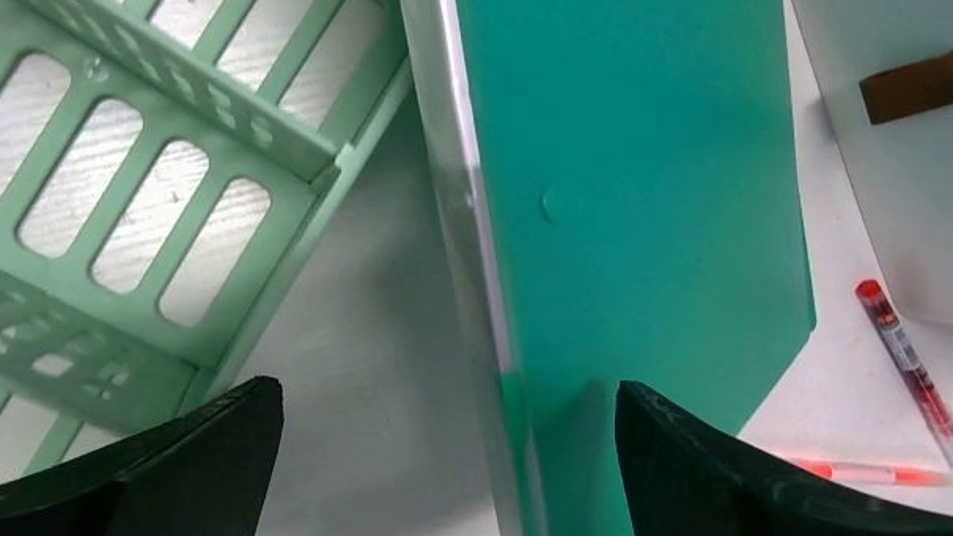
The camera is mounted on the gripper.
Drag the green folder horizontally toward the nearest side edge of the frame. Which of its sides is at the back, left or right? left
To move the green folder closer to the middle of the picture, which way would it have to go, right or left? left
